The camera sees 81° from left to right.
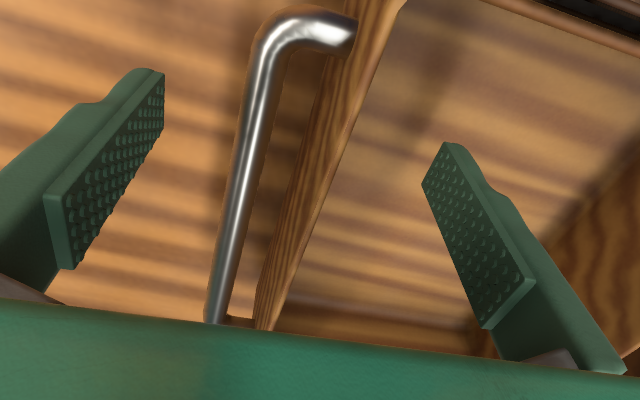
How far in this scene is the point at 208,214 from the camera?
0.728 feet

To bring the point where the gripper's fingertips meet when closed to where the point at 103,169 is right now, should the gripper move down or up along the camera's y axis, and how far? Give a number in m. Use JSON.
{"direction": "down", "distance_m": 0.017}

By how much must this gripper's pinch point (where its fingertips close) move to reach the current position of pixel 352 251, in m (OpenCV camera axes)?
(0.025, 0.056, 0.084)

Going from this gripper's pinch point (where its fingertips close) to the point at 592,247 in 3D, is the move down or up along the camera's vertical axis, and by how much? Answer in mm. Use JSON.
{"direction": "down", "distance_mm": 50}

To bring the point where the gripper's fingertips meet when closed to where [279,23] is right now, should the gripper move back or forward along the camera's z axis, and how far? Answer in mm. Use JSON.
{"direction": "back", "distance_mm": 40}

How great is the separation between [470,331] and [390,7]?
258mm

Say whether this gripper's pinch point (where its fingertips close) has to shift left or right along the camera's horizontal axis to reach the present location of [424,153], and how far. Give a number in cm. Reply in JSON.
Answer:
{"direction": "right", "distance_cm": 5.6}

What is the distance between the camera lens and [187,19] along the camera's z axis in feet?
0.510

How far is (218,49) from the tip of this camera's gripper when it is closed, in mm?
60

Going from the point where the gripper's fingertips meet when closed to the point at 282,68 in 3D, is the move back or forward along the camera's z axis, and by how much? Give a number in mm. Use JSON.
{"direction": "back", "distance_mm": 32}

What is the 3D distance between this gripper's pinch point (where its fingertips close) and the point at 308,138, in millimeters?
12

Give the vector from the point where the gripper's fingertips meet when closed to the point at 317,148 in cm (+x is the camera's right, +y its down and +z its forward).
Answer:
(0.4, 0.7, -1.6)

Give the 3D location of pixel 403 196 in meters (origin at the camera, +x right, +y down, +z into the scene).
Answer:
(0.045, -0.002, 0.202)

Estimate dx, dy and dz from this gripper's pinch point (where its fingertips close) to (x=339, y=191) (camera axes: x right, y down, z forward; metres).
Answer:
(0.015, 0.020, 0.055)

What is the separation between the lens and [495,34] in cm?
15.1

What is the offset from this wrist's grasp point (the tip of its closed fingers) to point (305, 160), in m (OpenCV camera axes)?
(-0.001, 0.009, 0.006)

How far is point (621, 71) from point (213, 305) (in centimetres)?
21.0

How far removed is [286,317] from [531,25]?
203mm

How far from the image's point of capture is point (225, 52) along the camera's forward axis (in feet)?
0.539

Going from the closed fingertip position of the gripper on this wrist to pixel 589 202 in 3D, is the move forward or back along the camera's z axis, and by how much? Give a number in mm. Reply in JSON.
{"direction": "forward", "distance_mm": 60}
